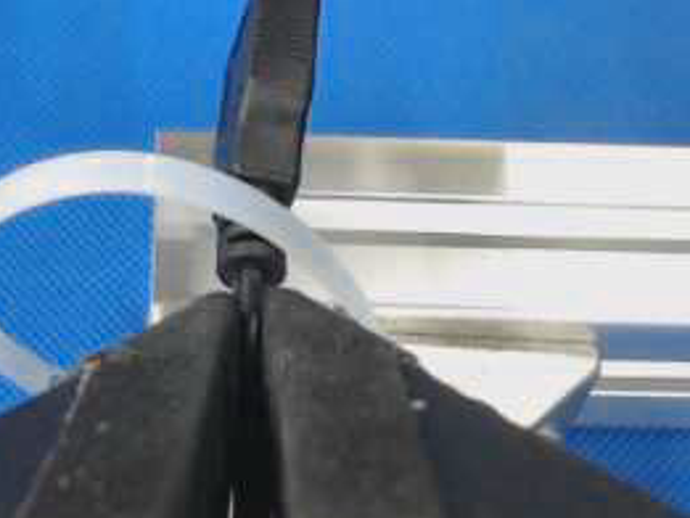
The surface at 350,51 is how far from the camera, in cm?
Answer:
27.2 cm.
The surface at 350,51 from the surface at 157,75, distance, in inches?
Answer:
1.2 in.
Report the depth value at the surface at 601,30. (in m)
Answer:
0.280 m.
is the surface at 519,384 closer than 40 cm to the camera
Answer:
Yes.
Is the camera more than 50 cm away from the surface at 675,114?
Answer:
No.
